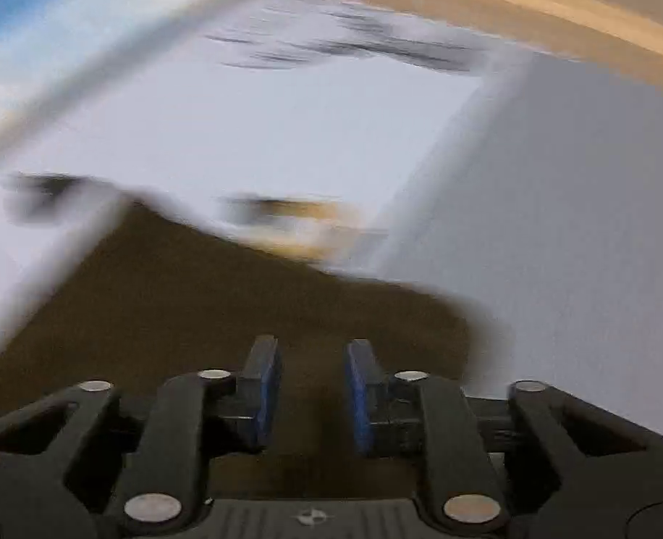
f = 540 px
Input: Which is closer to where the photo was taken from, the point at (549, 228) or the point at (267, 142)?
Output: The point at (549, 228).
Input: Estimate the extra distance from the camera to the point at (183, 66) compared with the point at (475, 469).
Output: 16 inches.
Input: depth from camera for the point at (14, 198)
Output: 15 inches.
Input: Find the distance between the point at (556, 114) and the point at (267, 142).
Output: 9 inches.
Input: From the point at (475, 469), how far is the point at (14, 198)?
Output: 16 inches.
Input: Give me the range from the camera to the point at (556, 114).
Output: 15 inches.
Input: Need depth of the point at (541, 80) from the camera.
Output: 16 inches.
Input: Say how far the point at (541, 80) is from the point at (183, 66).
Output: 13 inches.
